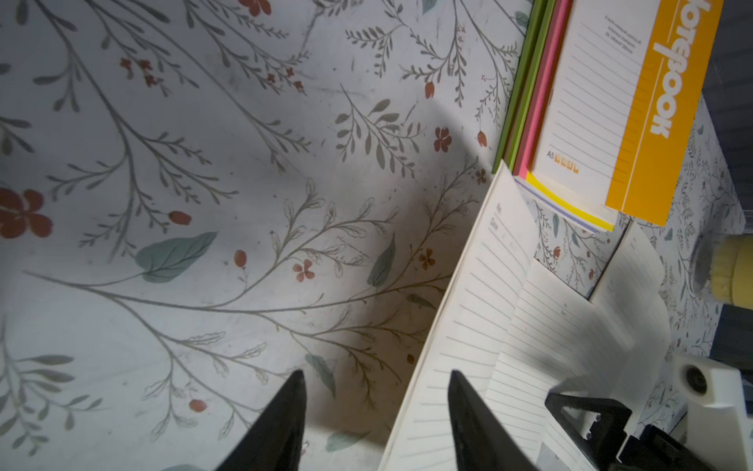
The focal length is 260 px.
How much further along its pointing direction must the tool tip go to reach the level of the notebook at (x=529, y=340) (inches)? 4.9
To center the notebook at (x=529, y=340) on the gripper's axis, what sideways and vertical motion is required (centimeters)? right 15.0, down 11.4
